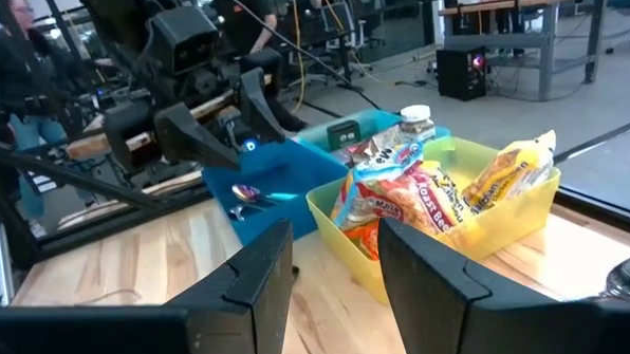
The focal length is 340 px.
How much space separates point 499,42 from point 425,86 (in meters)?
1.074

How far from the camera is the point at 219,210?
63.1cm

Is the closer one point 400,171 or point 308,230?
point 400,171

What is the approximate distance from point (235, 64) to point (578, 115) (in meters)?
2.950

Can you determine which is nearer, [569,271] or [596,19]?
[569,271]

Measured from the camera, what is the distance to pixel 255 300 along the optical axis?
61 millimetres

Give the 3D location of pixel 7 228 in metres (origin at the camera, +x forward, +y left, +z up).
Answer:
(0.558, 0.511, -0.086)

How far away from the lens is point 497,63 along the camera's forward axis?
10.592ft

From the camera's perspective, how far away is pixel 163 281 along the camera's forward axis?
473 mm

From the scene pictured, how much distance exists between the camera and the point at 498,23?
3.230 meters

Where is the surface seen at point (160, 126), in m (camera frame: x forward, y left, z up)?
(0.289, 0.132, 0.043)

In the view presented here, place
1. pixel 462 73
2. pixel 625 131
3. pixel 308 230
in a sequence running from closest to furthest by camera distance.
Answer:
pixel 308 230
pixel 625 131
pixel 462 73

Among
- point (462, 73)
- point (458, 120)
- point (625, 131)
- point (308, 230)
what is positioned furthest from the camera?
point (462, 73)

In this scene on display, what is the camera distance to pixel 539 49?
2.889 m

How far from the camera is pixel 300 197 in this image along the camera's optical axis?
1.532 ft

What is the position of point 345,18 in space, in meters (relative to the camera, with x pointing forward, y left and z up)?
(4.471, -0.391, 2.064)

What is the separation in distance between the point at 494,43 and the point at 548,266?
330.1 centimetres

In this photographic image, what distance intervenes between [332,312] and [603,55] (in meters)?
4.613

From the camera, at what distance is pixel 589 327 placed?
0.121ft

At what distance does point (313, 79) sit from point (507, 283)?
16.953ft

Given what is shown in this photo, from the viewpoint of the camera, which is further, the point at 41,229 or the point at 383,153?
the point at 41,229

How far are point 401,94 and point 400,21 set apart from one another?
178.4 cm

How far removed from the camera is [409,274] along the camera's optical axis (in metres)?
0.081
